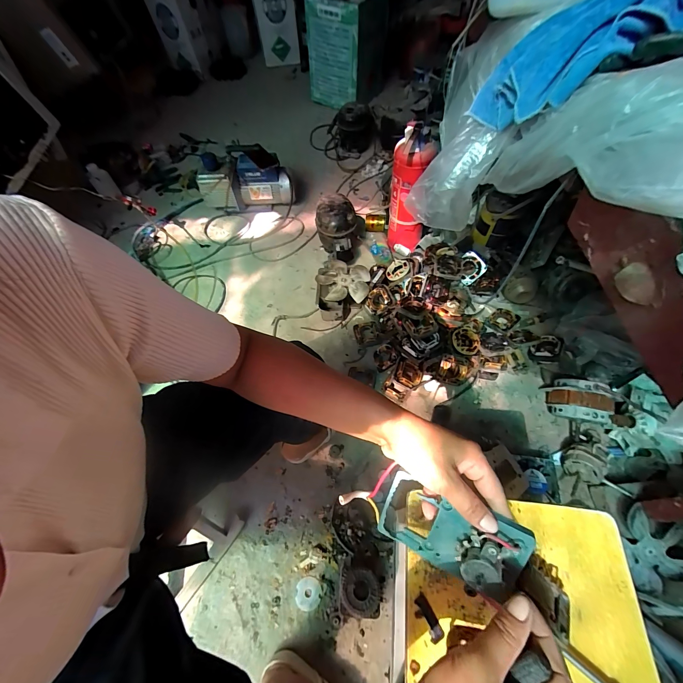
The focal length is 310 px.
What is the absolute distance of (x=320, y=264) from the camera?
1.149 meters

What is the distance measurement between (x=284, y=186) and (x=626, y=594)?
1.395m

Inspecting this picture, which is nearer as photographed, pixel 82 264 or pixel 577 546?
pixel 82 264

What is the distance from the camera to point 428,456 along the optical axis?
0.275m

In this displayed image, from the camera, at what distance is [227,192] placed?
3.961 ft

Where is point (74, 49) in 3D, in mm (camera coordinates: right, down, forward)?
(-1167, -1278, 1338)

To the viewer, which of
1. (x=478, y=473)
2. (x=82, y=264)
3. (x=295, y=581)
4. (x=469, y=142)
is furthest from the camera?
(x=295, y=581)

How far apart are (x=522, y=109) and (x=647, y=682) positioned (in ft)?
2.216

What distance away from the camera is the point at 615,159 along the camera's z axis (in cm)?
31.9

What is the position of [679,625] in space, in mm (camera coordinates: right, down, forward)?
(686, 578, 621)

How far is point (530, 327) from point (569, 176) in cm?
69.1

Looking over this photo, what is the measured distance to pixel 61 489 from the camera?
0.212m

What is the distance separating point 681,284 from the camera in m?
0.287

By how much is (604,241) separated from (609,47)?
0.212 m

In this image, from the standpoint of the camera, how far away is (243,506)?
2.485 ft

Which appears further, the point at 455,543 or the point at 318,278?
the point at 318,278

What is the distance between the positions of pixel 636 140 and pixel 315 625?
94.4 cm

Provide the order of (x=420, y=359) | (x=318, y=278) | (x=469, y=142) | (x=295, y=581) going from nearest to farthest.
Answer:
1. (x=469, y=142)
2. (x=295, y=581)
3. (x=420, y=359)
4. (x=318, y=278)

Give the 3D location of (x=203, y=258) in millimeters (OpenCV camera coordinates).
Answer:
(-548, -329, 1209)

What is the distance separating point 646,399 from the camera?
2.341 feet

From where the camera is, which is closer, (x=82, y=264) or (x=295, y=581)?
(x=82, y=264)

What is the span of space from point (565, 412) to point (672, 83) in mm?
673

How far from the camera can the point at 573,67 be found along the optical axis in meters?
0.381
